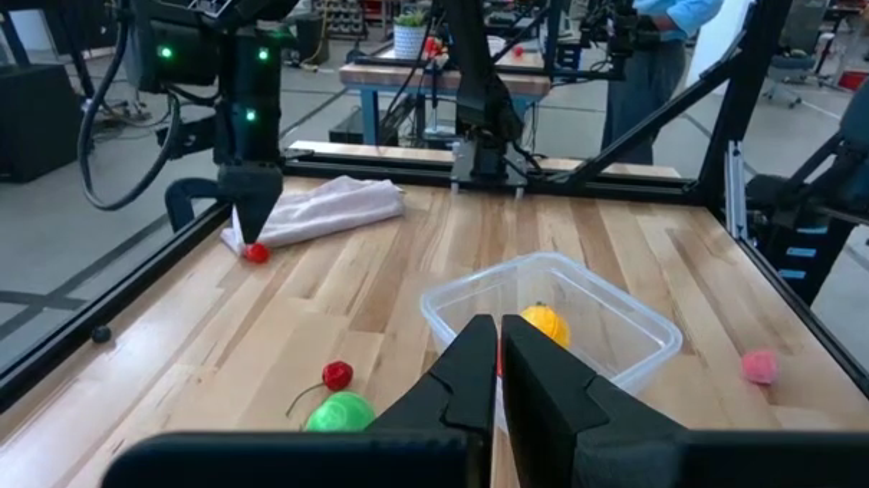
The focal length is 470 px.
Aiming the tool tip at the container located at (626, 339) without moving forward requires 5 inches to the right and 6 inches down.
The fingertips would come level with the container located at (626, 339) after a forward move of 11 inches.
